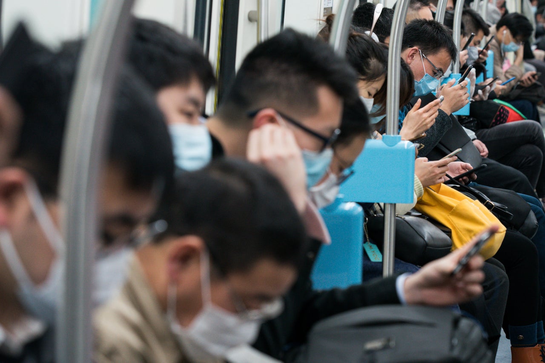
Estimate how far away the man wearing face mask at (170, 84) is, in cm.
288.0
